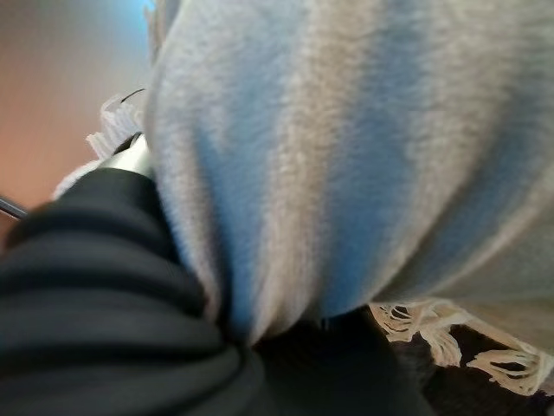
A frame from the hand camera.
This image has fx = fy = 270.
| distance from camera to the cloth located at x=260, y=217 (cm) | 6 |
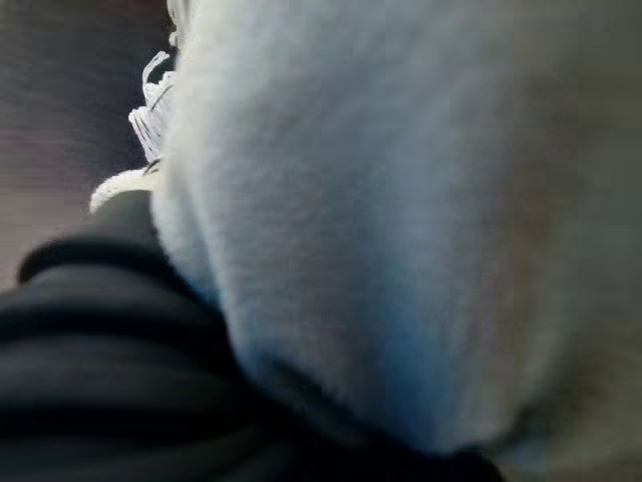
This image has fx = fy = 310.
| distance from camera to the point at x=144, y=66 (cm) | 63 |
